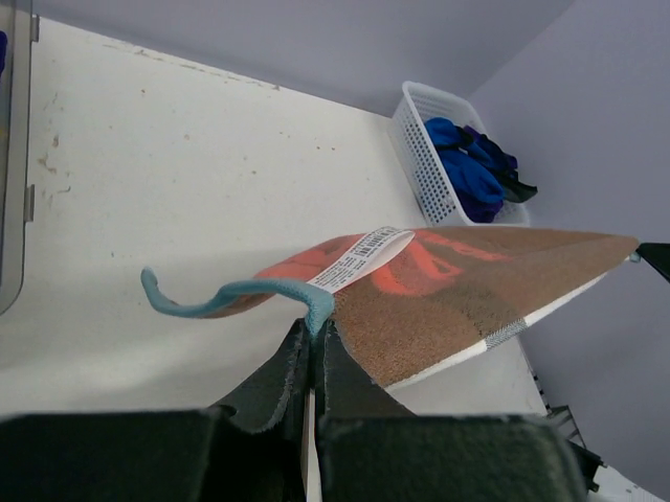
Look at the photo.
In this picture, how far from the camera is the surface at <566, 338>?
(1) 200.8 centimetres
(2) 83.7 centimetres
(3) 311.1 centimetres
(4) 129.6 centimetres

(2)

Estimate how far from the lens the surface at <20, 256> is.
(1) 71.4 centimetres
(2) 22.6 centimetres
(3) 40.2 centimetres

(3)

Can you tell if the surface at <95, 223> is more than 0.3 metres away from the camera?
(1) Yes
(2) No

(1)

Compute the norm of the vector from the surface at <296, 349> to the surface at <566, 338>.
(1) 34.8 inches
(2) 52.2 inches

(1)

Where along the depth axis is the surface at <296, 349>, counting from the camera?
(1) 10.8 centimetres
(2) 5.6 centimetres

(1)

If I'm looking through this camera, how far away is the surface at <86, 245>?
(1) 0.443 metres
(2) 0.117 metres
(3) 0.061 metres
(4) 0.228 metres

(1)

